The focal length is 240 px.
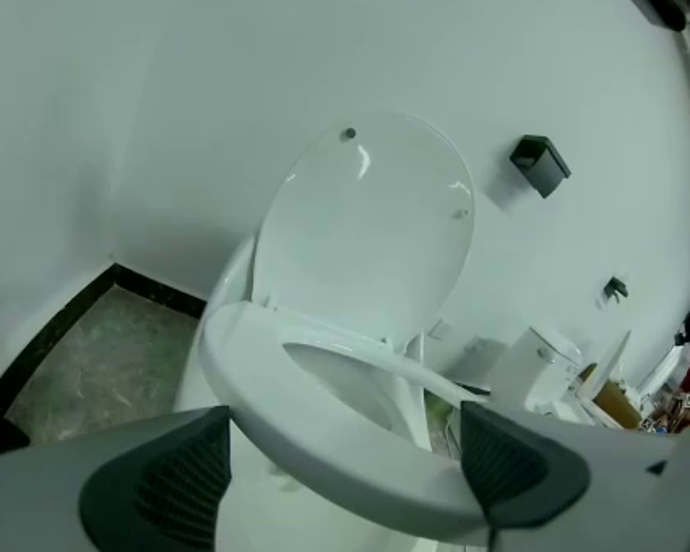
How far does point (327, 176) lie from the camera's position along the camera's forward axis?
36.0cm

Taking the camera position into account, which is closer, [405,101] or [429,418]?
[405,101]

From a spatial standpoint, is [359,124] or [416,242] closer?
[359,124]

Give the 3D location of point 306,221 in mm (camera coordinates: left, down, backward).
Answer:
(61, -85, -376)

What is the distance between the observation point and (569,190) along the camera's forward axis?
0.710 meters

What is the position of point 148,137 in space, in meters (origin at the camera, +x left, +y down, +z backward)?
(0.541, -0.389, -0.523)

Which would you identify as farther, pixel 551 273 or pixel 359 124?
pixel 551 273

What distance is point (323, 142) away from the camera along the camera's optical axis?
13.41 inches

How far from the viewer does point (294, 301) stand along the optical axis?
41.2 cm

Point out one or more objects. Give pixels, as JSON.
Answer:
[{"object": "seat", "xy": [322, 437]}]

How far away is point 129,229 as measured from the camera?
2.080ft

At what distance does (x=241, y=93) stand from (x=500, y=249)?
959mm

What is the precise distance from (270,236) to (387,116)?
0.264m

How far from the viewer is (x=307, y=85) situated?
52.5 cm

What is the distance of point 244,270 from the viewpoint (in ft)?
1.205

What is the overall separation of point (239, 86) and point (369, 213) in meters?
0.495

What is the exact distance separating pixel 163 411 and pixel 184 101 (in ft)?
2.621

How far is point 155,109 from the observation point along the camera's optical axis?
1.613 feet
